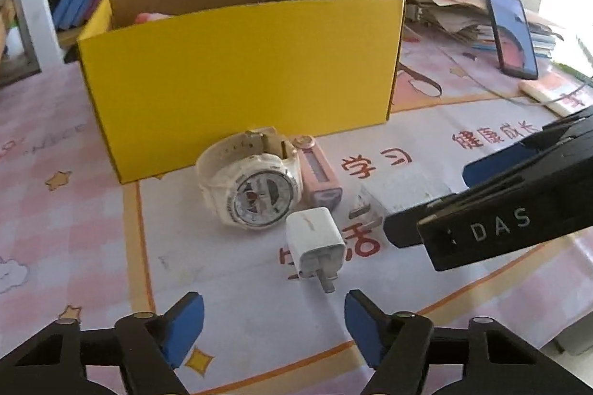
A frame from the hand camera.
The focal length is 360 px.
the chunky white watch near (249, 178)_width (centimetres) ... 6.1
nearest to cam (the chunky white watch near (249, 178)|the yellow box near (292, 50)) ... chunky white watch
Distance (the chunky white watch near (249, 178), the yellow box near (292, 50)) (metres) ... 0.102
